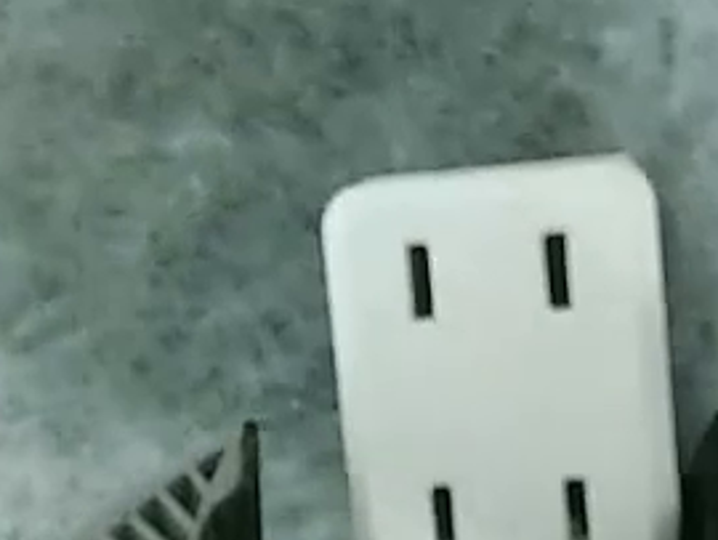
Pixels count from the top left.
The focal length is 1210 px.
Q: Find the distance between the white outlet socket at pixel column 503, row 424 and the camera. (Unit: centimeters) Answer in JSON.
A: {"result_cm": 10.2}
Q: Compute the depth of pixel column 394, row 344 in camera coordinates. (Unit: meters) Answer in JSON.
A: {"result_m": 0.101}
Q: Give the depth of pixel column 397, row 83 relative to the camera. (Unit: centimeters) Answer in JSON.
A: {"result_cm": 10.8}
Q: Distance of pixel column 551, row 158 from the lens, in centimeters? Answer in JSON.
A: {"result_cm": 10.9}
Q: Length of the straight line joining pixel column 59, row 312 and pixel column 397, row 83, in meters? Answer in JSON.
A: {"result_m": 0.038}
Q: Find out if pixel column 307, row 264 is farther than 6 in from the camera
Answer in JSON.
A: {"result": false}
